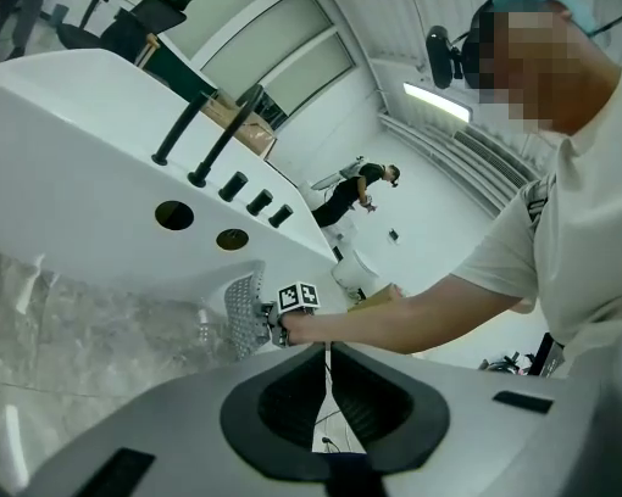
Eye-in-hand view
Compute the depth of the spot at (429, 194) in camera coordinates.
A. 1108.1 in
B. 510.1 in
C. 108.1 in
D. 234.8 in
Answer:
C. 108.1 in
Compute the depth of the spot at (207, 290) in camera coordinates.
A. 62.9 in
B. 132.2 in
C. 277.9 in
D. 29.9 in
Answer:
D. 29.9 in
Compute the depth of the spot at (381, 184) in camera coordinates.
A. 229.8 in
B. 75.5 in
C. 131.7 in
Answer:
C. 131.7 in
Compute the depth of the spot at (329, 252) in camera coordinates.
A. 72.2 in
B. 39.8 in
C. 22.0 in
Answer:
B. 39.8 in
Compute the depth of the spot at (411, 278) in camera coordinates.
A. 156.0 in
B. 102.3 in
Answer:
B. 102.3 in
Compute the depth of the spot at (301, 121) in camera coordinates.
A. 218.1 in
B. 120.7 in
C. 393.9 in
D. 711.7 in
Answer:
B. 120.7 in
